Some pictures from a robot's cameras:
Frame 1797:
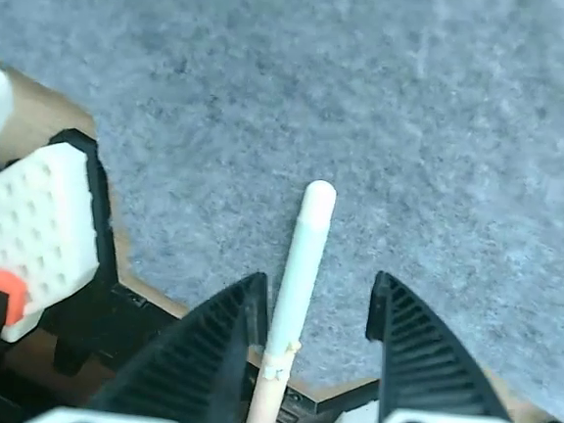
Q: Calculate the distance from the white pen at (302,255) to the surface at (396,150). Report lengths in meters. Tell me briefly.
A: About 0.051 meters apart.
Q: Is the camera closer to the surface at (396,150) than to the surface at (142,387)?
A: Nope
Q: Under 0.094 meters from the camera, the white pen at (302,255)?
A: Nope
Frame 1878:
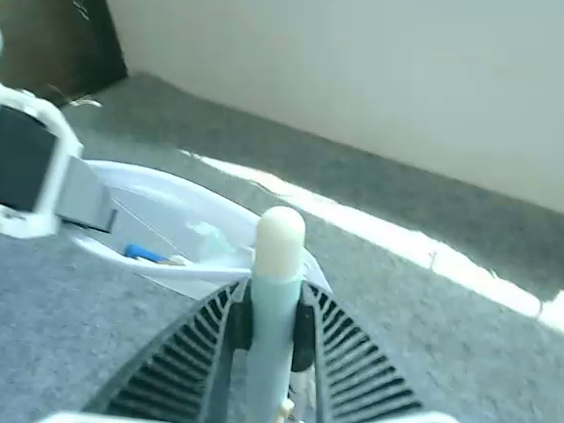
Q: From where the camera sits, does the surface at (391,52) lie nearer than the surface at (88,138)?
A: Yep
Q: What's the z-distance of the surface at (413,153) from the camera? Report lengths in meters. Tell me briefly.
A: Roughly 0.526 meters from the viewpoint.
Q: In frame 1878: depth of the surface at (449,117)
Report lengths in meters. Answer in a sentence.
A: That's 0.473 meters.
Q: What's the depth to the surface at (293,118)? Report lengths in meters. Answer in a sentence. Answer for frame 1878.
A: It's about 0.615 meters away.
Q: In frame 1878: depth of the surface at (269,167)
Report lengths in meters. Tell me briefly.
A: Roughly 0.549 meters.
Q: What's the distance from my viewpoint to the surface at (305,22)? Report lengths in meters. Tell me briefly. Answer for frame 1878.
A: Roughly 0.512 meters.
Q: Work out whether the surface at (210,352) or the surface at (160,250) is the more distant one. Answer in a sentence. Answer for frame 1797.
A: It would be the surface at (160,250).
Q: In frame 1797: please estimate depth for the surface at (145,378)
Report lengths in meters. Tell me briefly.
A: Maybe 0.088 meters.
